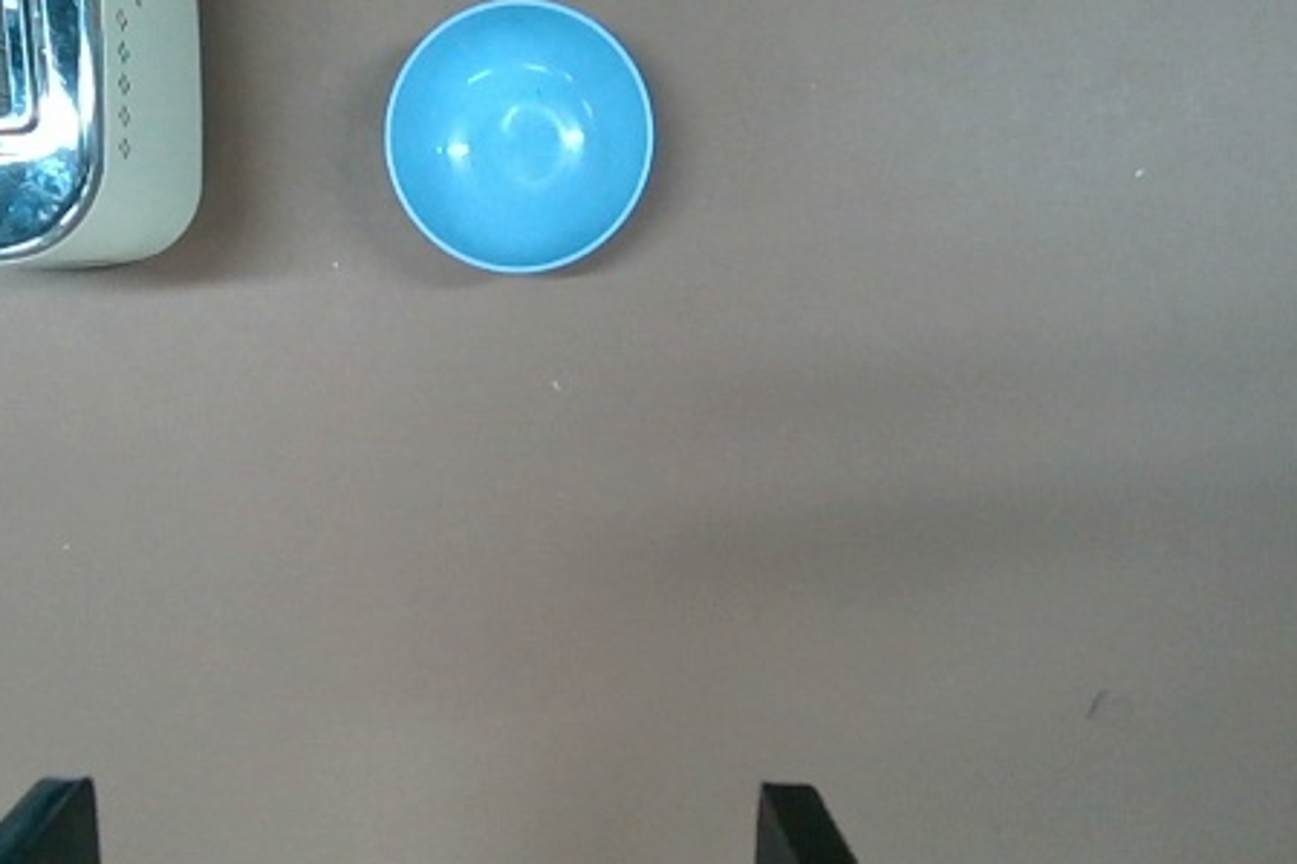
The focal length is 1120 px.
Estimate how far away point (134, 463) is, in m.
0.64
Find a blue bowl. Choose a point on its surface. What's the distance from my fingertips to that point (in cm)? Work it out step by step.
Where the fingertips would meet: at (426, 852), depth ≈ 16.4 cm
Blue bowl: at (518, 114), depth ≈ 60.5 cm
Ahead = object depth − fingertip depth = 60.5 − 16.4 = 44.1 cm
Right of the fingertips ≈ 2.2 cm
Down from the fingertips ≈ -23.2 cm
Total distance = √(ahead² + right² + down²) = √(44.1² + 2.2² + (-23.2)²) = 49.9 cm
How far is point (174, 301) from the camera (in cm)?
63.0
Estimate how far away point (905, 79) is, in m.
0.61
